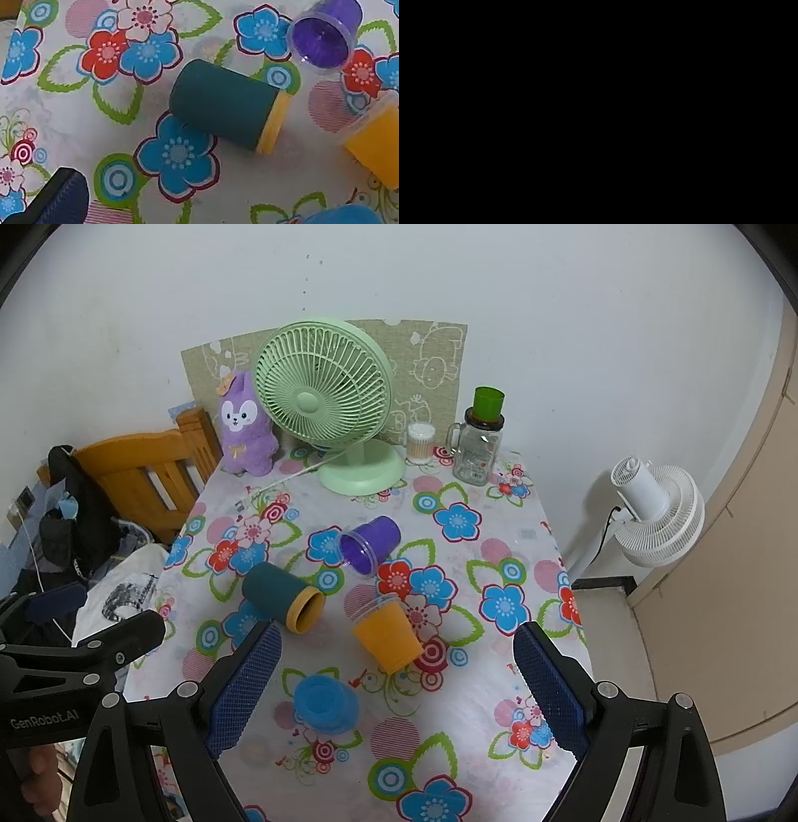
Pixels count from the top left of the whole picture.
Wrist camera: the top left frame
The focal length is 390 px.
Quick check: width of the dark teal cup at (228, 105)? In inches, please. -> 2.5 in
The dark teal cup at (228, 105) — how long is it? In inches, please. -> 4.3 in
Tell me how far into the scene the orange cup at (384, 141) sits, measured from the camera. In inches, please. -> 13.6 in
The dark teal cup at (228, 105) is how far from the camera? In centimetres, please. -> 35.8 cm
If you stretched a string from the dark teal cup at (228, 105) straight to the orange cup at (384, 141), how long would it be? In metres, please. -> 0.151 m
